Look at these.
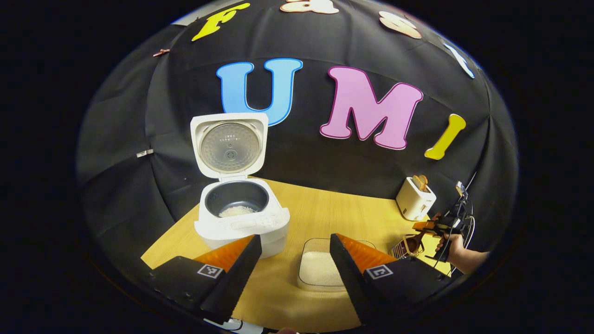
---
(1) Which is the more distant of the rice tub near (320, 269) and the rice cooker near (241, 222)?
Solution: The rice tub
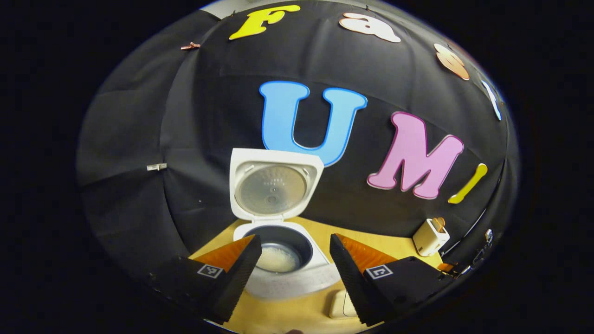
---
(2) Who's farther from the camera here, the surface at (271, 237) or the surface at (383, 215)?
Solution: The surface at (383, 215)
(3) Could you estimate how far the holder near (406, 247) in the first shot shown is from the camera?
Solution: 309 mm
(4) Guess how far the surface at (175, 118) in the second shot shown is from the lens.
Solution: 455 mm
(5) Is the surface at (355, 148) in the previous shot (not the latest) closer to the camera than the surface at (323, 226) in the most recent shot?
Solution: Yes
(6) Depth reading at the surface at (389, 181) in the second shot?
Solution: 454 mm
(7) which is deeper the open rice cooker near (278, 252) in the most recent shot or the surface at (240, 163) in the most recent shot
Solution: The open rice cooker near (278, 252) in the most recent shot
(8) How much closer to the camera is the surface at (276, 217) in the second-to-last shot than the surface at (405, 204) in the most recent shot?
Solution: 167 mm
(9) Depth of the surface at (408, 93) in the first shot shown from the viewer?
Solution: 337 mm
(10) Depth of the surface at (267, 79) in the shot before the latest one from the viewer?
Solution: 414 mm
